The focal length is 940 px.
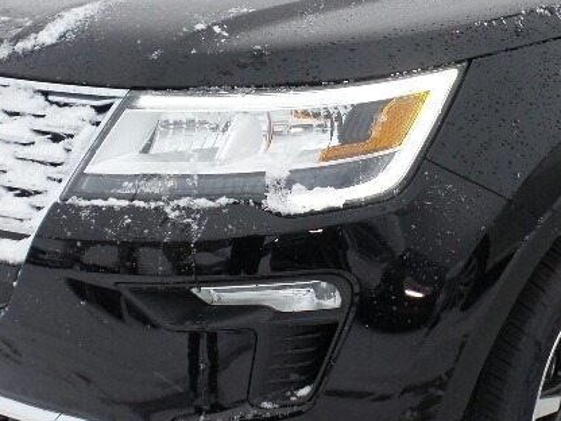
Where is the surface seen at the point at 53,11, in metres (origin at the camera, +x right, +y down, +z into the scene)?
(-0.40, -0.36, 1.73)

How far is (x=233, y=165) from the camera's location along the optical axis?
1487 millimetres

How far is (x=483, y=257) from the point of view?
60.4 inches

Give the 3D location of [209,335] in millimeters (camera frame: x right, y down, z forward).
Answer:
(-105, 190, 1468)

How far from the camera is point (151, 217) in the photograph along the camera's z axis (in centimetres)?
146

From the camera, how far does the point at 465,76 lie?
5.15 feet

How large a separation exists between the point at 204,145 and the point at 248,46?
175mm

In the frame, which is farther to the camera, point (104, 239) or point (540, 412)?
point (540, 412)

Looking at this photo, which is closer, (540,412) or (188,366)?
(188,366)

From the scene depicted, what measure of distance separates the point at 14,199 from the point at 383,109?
62 cm

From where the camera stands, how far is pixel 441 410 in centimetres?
158

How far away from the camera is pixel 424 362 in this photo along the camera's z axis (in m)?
1.53

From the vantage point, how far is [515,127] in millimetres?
1594

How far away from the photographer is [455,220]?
1.51 metres

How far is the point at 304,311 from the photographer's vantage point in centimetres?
146

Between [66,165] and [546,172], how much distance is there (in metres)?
0.81

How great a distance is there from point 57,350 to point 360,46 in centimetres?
68

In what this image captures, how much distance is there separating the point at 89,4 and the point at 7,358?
2.07 ft

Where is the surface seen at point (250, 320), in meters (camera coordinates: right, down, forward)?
(-0.04, 0.17, 1.46)

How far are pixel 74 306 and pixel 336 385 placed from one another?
0.42 meters
